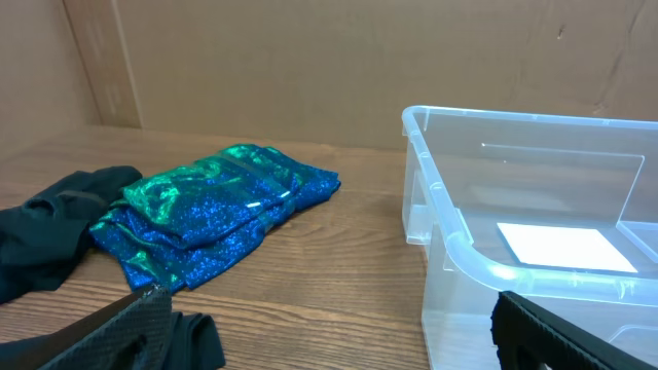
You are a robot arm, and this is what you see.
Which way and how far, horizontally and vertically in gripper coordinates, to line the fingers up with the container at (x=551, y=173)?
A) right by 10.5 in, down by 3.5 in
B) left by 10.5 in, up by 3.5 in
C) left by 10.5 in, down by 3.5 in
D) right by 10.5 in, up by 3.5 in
A)
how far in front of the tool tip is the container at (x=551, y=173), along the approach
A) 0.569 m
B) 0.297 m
B)
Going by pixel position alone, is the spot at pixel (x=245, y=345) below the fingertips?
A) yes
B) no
A)
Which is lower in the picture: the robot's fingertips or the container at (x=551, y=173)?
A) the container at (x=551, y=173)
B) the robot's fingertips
B)
